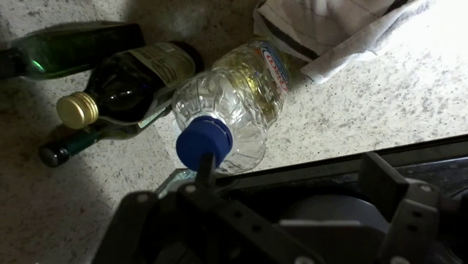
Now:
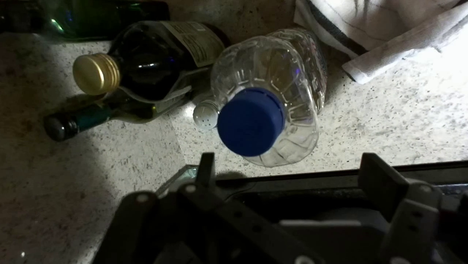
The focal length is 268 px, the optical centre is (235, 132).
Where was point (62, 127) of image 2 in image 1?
[55, 155]
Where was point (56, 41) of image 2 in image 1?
[40, 79]
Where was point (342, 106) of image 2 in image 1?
[307, 104]
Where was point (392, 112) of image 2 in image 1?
[350, 106]
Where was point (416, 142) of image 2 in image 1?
[374, 130]
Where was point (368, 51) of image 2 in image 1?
[319, 56]
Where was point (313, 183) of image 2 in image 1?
[289, 175]
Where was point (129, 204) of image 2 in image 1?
on the gripper
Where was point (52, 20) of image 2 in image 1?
[34, 62]
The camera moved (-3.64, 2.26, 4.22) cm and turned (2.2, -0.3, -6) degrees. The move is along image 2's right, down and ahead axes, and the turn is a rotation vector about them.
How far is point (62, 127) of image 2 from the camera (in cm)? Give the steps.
Same point in image 1: (55, 155)
Lens distortion: small
With the camera's turn undone = (55, 155) rotated by (-2.2, 0.3, 6) degrees = (55, 146)
Parallax in y = 146 - 127 = 19 px
Pixels from centre = 146 - 132 = 14 px
Depth = (focal length × move down - pixels from centre × move ahead) / parallax = (268 × 2.26 - 14 × 4.22) / 19 = (605.68 - 59.08) / 19 = 546.6 / 19 = 28.8 cm
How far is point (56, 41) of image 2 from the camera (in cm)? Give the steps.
Same point in image 1: (40, 79)
Lens distortion: small
With the camera's turn undone = (40, 79) rotated by (-2.2, 0.3, 6) degrees = (50, 70)
Parallax in y = 70 - 41 = 29 px
Pixels from centre = 70 - 132 = -62 px
Depth = (focal length × move down - pixels from centre × move ahead) / parallax = (268 × 2.26 - (-62) × 4.22) / 29 = (605.68 - (-261.64)) / 29 = 867.32 / 29 = 29.9 cm
